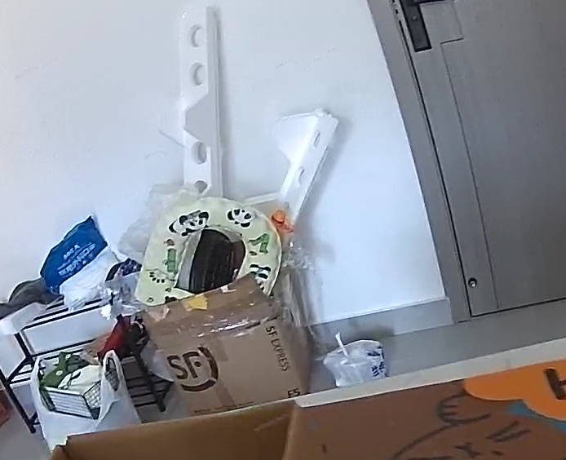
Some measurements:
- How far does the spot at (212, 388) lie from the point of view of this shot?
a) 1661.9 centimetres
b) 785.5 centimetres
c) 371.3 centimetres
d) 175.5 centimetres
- d) 175.5 centimetres
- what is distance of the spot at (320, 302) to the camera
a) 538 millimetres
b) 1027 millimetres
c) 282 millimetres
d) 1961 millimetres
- d) 1961 millimetres
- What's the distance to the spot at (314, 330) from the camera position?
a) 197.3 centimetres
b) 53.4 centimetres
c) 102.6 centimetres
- a) 197.3 centimetres
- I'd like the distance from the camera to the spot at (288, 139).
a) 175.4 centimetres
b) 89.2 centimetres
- a) 175.4 centimetres
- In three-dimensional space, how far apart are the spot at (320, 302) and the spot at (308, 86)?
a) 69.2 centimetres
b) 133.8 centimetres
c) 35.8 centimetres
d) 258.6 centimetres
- a) 69.2 centimetres
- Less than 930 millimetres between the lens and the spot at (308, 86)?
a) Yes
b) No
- b) No
